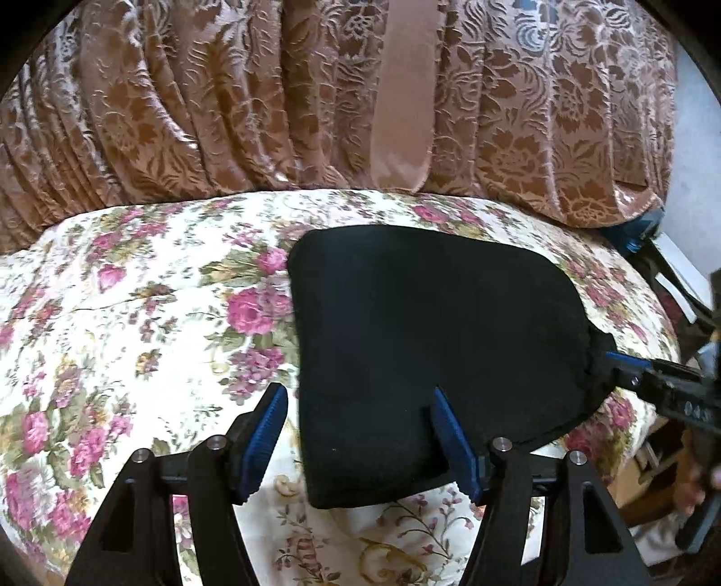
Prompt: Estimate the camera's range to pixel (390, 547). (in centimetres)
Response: 14

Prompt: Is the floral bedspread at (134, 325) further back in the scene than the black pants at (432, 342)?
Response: Yes.

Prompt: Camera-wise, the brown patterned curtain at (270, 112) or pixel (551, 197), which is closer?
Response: brown patterned curtain at (270, 112)

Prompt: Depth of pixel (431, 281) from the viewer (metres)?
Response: 0.23

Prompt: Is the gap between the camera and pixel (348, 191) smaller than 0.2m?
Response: No.

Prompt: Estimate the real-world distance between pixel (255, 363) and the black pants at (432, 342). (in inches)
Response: 6

